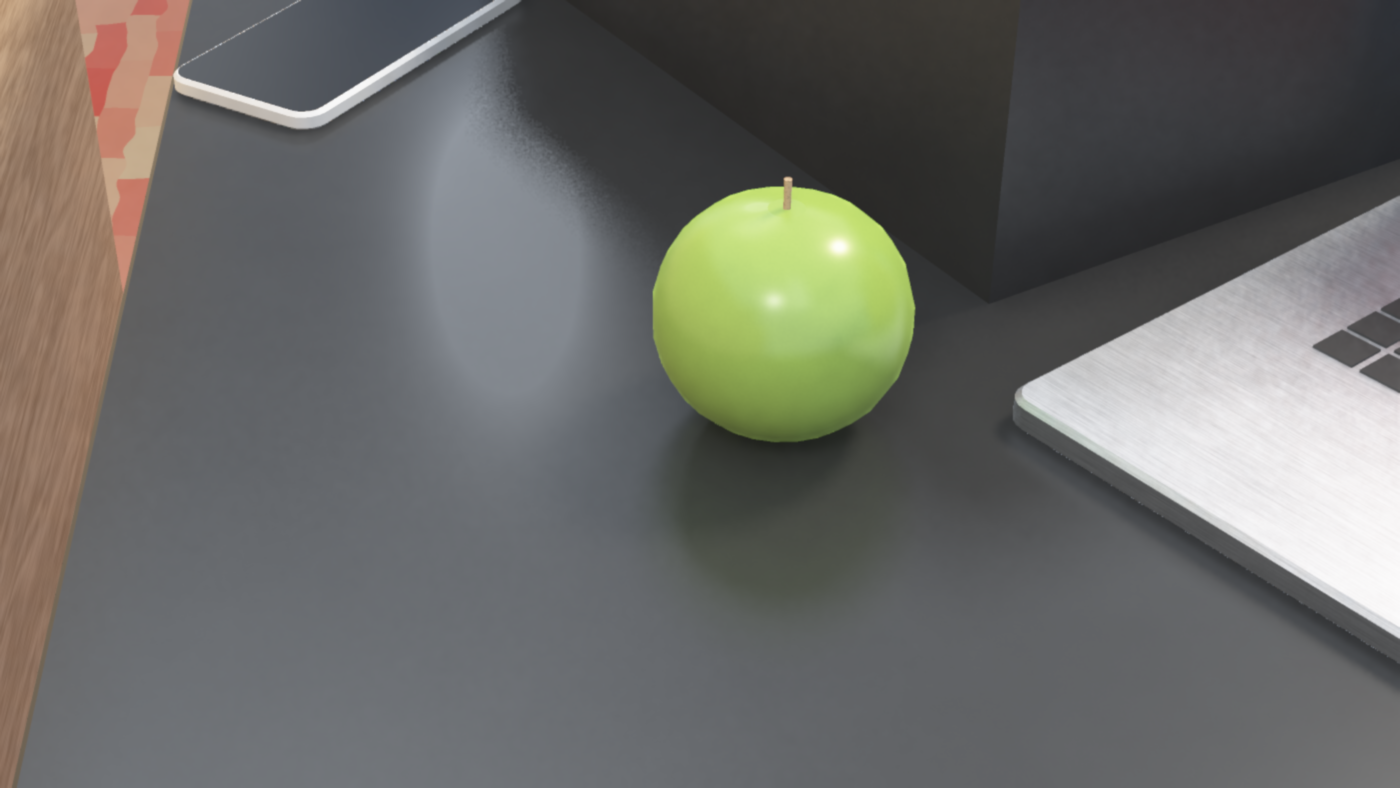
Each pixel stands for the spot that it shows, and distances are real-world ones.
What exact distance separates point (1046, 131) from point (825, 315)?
0.457 ft

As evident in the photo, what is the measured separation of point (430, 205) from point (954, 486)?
254mm

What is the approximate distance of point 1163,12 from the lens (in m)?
0.746

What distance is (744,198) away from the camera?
2.228 feet

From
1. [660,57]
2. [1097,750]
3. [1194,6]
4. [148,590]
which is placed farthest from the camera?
[660,57]

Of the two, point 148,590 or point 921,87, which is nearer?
point 148,590

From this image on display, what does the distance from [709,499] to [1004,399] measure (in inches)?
4.49

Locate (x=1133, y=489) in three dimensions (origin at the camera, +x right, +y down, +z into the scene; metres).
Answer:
(0.135, 0.030, 0.672)

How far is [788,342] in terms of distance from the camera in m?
0.651

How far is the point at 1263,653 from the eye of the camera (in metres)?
0.617

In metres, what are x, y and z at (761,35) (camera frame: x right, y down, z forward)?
(0.024, -0.141, 0.848)

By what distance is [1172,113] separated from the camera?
77.5 centimetres

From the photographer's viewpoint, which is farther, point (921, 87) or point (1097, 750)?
point (921, 87)

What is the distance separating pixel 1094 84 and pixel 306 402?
290 mm

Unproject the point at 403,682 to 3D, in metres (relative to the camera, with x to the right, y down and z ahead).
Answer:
(-0.083, 0.081, 0.602)

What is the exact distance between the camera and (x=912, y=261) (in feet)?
2.609

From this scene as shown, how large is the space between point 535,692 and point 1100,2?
12.12 inches

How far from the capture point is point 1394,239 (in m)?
0.789

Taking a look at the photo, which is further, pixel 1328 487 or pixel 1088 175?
pixel 1088 175

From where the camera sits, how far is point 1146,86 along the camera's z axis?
0.760 metres

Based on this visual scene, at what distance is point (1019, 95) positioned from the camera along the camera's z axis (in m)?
0.727

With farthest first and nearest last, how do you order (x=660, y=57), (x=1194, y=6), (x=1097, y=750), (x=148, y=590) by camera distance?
(x=660, y=57)
(x=1194, y=6)
(x=148, y=590)
(x=1097, y=750)

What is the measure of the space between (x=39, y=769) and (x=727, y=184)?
374 mm
